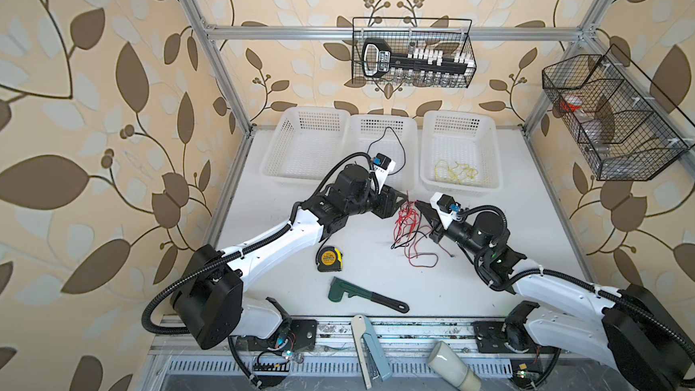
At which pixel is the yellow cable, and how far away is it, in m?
(461, 173), 1.058 m
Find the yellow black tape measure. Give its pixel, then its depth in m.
(330, 259), 0.852 m
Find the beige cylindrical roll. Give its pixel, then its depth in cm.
(441, 359), 67.2 cm
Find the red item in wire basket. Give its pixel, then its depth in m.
(573, 107), 0.824 m
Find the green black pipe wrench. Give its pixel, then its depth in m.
(339, 286), 0.819 m
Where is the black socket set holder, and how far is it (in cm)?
(378, 58), 85.3 cm
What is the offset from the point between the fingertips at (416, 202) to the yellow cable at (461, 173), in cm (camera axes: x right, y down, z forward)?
20.8, -5.9, 28.6
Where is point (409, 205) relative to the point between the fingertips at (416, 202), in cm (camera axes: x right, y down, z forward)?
-1.7, 0.8, 0.2
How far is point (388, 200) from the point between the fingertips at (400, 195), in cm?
11.1
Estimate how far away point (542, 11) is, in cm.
89.3
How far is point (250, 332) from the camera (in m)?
0.568
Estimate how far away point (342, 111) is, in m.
1.136
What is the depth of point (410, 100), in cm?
115.3
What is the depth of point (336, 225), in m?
0.601
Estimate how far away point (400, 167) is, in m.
1.087
